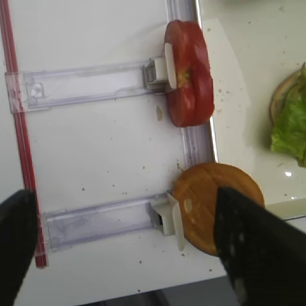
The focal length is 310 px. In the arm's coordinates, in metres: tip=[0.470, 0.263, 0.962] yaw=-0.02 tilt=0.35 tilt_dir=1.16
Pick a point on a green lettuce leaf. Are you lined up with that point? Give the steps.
Green lettuce leaf: pixel (302, 124)
Going straight down, the gripper lands at: (97, 154)
Error right in the image ≈ 0.190 m
Error up in the image ≈ 0.030 m
Image right, in the arm's axes = (cos(yaw), sin(yaw)) = (cos(-0.02), sin(-0.02)) = (1.000, -0.020)
Image up, in the arm's axes = (-sin(yaw), cos(yaw)) = (0.020, 1.000)
Move = error right × image right + error up × image up = 0.190 × (1.000, -0.020) + 0.030 × (0.020, 1.000) = (0.191, 0.026) m
Goal = tip + move = (0.470, 0.263) + (0.191, 0.026) = (0.661, 0.289) m
Distance to move = √(0.191² + 0.026²) = 0.193 m
Lined up (within 0.02 m)? 0.193 ≥ 0.02, so no
